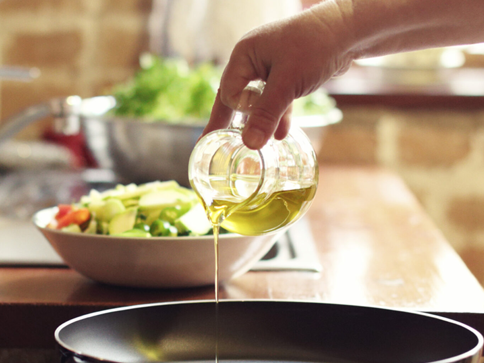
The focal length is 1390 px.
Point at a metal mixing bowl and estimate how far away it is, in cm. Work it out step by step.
Location: (163, 144)
Endpoints: (90, 150), (341, 119)
Size in pixels = sqrt((341 - 90)^2 + (150 - 119)^2) = 253 px
True size: about 30.0 cm
Distance from the camera = focal length * true size / size in pixels = 1390 * 30.0 / 253 = 164.8 cm
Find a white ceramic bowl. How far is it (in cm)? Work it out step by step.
Location: (154, 256)
Endpoints: (55, 251), (258, 260)
Size in pixels = sqrt((258 - 55)^2 + (260 - 251)^2) = 203 px
True size: about 17.4 cm
Distance from the camera = focal length * true size / size in pixels = 1390 * 17.4 / 203 = 119.1 cm
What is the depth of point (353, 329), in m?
1.08
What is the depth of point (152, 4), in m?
2.11
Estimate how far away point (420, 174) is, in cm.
208.8
